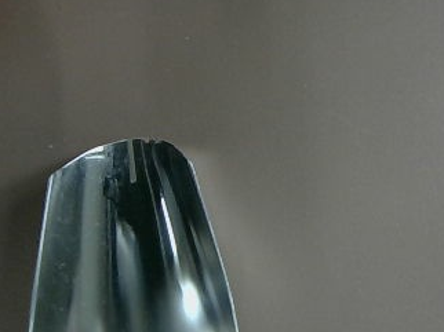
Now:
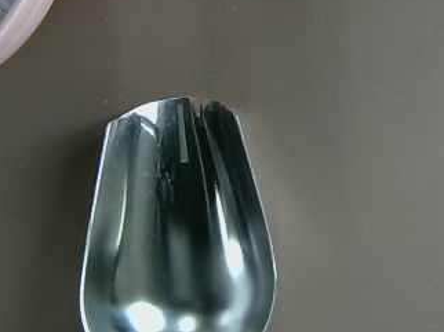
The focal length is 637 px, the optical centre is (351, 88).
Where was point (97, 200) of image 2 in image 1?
[41, 259]
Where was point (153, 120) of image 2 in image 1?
[102, 167]
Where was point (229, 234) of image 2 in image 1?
[188, 288]
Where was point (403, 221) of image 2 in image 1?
[378, 262]
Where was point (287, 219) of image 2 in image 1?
[253, 265]
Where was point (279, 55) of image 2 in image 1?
[238, 88]
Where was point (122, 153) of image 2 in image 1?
[67, 205]
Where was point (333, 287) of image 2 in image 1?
out of view
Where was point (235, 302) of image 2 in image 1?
out of view
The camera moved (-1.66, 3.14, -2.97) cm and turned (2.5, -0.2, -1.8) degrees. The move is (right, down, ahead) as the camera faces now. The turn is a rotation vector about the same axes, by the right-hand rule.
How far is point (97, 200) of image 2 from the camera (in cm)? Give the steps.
In image 1: (41, 259)
Lens distortion: small
With the camera's turn undone = (41, 259) rotated by (-2.5, 0.2, 1.8) degrees = (34, 279)
Disparity in y = 279 - 200 = 79 px
Pixels from centre = 279 - 88 = 191 px
Depth = (focal length · move down - pixels from centre · move ahead) / disparity = (637 · 3.14 - 191 · (-2.97)) / 79 = (2000.18 - (-567.27)) / 79 = 2567.45 / 79 = 32.5 cm
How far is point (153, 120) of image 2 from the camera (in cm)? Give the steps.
In image 1: (102, 167)
Lens distortion: small
With the camera's turn undone = (102, 167) rotated by (-2.5, 0.2, 1.8) degrees = (100, 187)
Disparity in y = 187 - 120 = 67 px
Pixels from centre = 187 - 88 = 99 px
Depth = (focal length · move down - pixels from centre · move ahead) / disparity = (637 · 3.14 - 99 · (-2.97)) / 67 = (2000.18 - (-294.03)) / 67 = 2294.21 / 67 = 34.2 cm
